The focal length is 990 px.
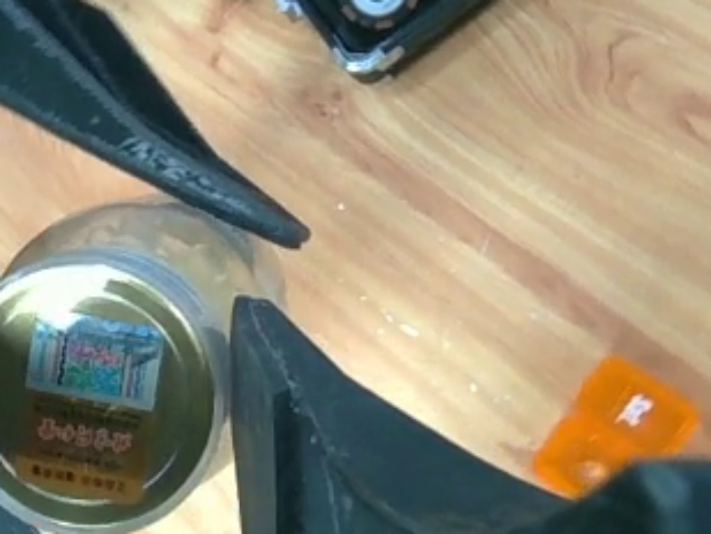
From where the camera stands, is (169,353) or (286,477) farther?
(169,353)

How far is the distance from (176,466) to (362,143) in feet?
1.24

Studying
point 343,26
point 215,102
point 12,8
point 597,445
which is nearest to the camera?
point 12,8

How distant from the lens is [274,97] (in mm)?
524

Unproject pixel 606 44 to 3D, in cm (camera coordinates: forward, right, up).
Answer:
(47.3, 11.0, 10.1)

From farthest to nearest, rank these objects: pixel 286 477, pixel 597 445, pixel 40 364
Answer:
pixel 597 445, pixel 40 364, pixel 286 477

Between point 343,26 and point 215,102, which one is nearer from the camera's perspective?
point 343,26

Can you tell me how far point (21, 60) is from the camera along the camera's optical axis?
16.6cm

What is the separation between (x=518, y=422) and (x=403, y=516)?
1.293 ft

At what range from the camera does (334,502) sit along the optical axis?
7.6 cm

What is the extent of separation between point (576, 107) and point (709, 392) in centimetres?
13.2

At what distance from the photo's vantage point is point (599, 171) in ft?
1.52

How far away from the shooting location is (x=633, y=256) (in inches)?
17.79

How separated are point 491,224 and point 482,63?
0.259 ft

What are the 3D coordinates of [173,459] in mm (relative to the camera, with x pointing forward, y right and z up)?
(136, -25, -26)

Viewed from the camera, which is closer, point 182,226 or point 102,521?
point 102,521

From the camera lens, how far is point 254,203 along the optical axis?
191 millimetres

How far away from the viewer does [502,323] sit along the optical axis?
1.521ft

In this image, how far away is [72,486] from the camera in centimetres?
13.6

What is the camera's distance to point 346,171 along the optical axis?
50.3 cm

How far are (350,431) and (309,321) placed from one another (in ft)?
1.32

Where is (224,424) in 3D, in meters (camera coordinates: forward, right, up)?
(0.138, -0.018, -0.022)
